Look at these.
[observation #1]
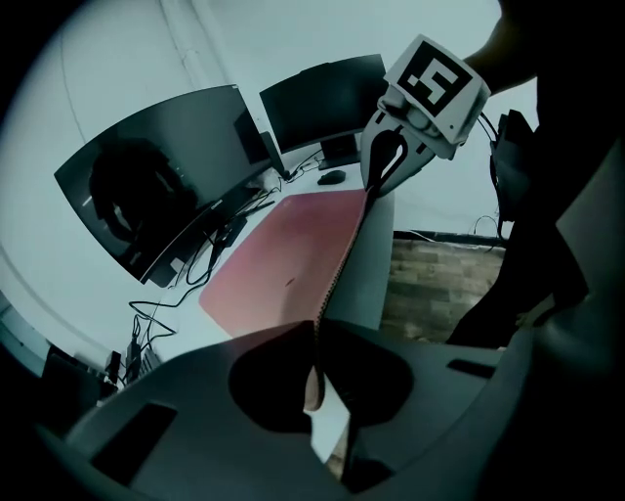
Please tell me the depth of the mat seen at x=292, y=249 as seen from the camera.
0.309 metres
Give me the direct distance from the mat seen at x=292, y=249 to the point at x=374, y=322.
0.210 metres
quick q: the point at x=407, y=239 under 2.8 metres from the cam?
yes
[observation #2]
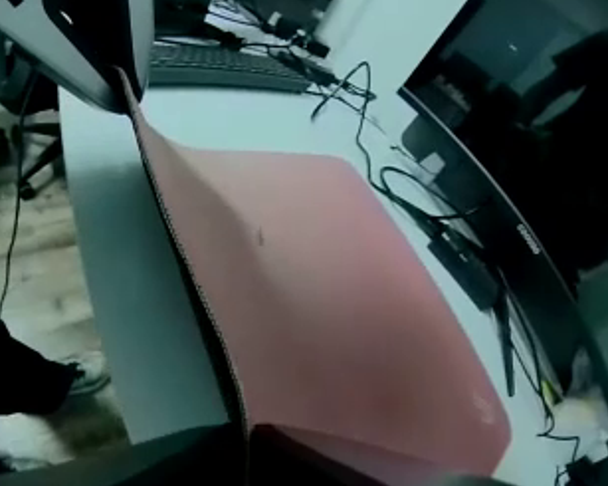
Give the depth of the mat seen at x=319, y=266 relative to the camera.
0.288 metres
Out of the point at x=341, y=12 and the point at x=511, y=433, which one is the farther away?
the point at x=341, y=12
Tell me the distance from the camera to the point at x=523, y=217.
0.374 metres
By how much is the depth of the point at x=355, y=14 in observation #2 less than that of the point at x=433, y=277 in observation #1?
0.133 metres
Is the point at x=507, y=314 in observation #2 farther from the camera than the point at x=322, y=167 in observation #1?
no
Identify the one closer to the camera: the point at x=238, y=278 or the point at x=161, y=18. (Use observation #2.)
the point at x=238, y=278
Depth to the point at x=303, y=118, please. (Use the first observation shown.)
0.515 metres
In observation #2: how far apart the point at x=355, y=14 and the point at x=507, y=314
0.797 metres
